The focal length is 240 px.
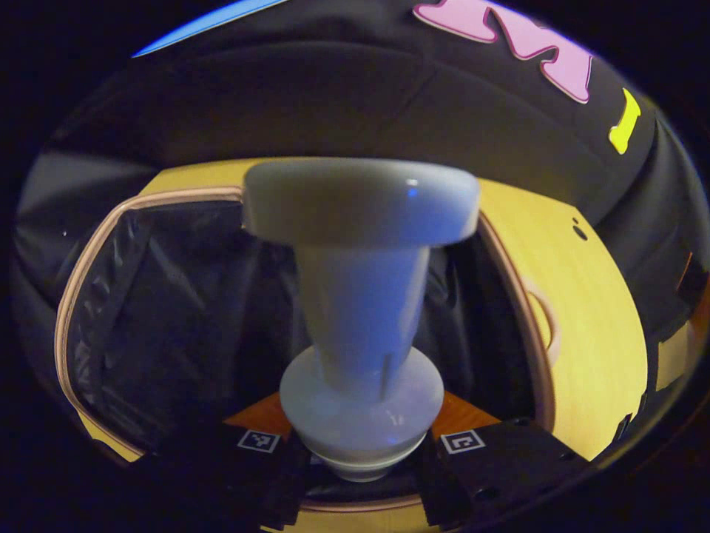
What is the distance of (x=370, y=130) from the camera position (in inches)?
12.08

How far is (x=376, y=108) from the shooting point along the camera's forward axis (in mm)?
262

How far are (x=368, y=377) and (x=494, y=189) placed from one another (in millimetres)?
494

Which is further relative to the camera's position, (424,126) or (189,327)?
(424,126)

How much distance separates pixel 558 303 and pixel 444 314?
0.243 metres

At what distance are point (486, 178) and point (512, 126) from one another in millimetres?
159

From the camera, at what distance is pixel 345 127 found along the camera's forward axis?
300mm

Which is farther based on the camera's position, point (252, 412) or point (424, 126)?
point (424, 126)

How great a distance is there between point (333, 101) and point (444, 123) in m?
0.169

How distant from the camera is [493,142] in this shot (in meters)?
0.305

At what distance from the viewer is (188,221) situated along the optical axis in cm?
20.2

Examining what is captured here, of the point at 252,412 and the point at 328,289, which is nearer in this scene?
the point at 328,289

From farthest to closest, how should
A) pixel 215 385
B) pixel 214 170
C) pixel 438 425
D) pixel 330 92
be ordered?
pixel 214 170 > pixel 330 92 > pixel 215 385 > pixel 438 425

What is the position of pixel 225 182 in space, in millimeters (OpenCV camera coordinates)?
(-210, -155, 321)

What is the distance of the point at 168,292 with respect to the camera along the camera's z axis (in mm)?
160

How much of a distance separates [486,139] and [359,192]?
413 millimetres

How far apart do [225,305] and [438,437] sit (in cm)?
17.3

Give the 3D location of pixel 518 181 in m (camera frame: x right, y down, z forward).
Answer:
(0.360, -0.216, 0.401)

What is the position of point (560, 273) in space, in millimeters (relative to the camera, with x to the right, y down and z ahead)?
(359, 12, 298)

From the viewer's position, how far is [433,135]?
12.16 inches

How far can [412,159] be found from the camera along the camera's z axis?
0.372 m

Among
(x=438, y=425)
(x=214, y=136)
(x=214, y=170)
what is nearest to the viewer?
(x=438, y=425)

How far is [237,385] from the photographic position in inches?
5.12
